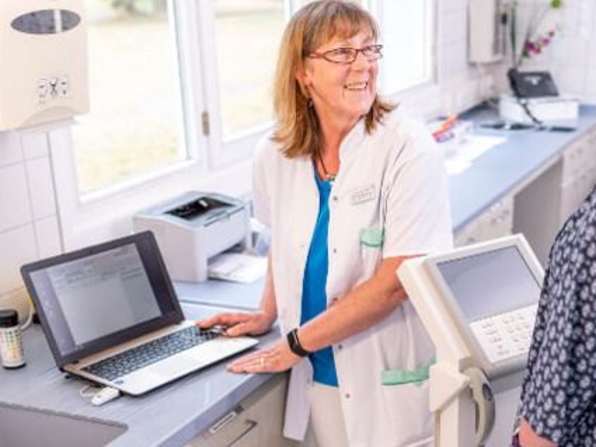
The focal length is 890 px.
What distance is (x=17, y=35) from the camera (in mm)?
1906

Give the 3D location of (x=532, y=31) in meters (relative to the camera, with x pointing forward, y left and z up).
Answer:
(4.83, -1.29, 1.07)

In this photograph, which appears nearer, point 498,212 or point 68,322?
point 68,322

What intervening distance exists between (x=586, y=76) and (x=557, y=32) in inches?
11.3

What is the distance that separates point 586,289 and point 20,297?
1541mm

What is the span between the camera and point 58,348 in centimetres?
195

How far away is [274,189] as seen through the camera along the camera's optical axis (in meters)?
2.04

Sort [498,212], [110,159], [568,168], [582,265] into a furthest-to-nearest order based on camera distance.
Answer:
[110,159], [568,168], [498,212], [582,265]

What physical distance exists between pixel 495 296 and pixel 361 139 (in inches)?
18.1

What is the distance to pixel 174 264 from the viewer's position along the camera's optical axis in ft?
8.26

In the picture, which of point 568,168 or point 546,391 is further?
point 568,168

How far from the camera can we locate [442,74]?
14.7 ft

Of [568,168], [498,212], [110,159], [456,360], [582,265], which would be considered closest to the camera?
[582,265]

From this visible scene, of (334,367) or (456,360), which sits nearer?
(456,360)

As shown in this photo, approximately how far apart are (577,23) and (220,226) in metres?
2.93

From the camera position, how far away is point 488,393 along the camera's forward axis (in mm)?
1550

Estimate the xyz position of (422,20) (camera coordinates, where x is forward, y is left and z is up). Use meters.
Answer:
(4.38, -0.61, 1.00)

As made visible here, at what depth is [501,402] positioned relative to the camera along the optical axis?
64.1 inches

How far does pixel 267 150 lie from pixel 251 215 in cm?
76

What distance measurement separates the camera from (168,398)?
6.03 feet

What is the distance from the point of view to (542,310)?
130 cm

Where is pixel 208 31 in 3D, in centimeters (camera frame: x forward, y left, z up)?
(284, 27, 59)

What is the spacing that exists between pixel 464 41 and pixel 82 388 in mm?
3343
